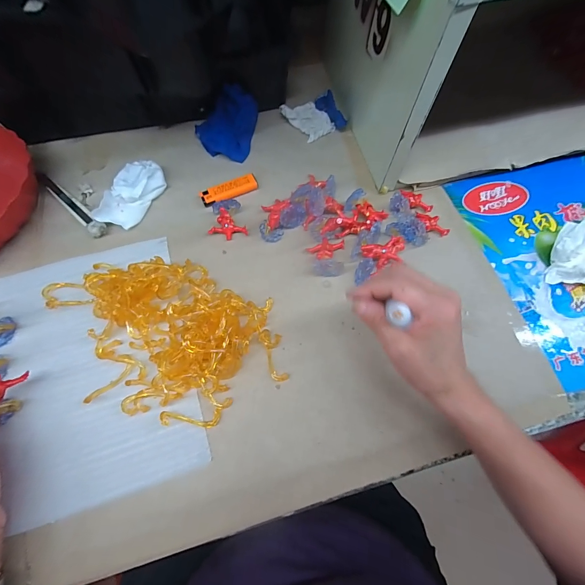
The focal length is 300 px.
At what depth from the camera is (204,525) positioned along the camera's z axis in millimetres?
286

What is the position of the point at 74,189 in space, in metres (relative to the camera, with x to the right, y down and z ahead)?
(-0.304, -0.143, 0.424)

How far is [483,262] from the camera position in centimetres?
39.1

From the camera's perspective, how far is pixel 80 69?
39.9 cm

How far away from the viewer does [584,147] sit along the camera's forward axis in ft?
1.421

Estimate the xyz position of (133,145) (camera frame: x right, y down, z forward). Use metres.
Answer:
(-0.243, -0.225, 0.465)

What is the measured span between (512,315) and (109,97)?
60.9 centimetres

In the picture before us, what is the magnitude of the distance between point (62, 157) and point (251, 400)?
1.492 feet

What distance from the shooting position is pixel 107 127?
0.466 m

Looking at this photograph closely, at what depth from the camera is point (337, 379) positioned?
334 millimetres

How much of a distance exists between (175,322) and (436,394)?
26.6cm

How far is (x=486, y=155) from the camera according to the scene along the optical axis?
1.424ft

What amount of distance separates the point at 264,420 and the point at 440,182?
0.388 metres

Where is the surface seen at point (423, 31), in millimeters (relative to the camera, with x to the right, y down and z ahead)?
(118, -236, 276)

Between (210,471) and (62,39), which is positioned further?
(62,39)

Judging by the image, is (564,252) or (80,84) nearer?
(564,252)

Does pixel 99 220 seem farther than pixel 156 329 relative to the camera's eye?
Yes

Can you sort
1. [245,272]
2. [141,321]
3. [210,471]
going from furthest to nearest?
[245,272] > [141,321] > [210,471]

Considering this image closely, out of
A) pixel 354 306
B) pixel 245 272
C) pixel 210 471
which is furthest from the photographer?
pixel 245 272

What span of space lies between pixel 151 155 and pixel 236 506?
1.549 feet

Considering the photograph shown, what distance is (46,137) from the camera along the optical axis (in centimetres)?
45.4

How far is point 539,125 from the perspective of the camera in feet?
1.510

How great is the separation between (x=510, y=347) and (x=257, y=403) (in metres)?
0.298
